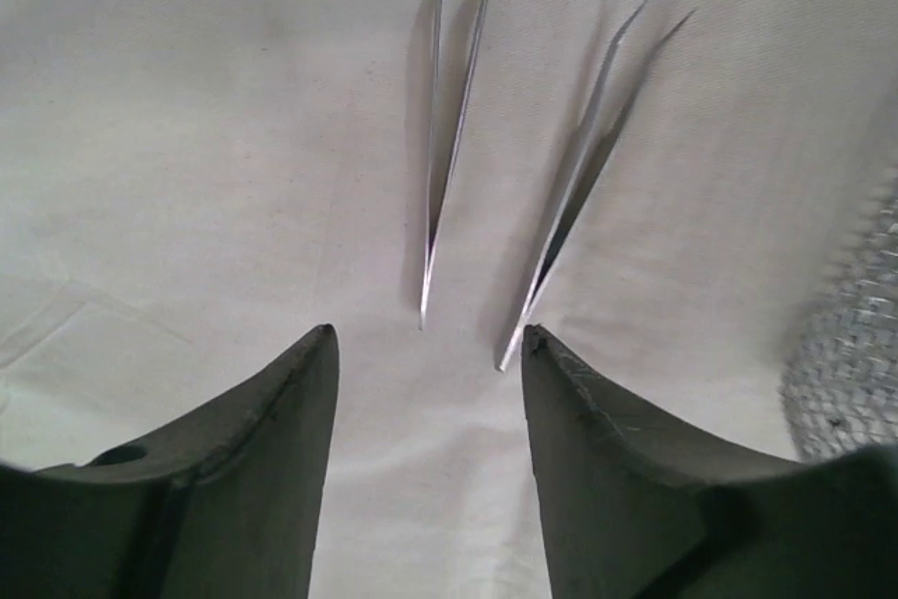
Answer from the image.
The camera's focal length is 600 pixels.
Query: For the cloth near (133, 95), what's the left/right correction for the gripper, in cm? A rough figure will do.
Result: left 8
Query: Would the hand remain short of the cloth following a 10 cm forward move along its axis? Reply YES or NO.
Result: NO.
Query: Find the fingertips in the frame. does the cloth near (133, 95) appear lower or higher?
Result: Higher.
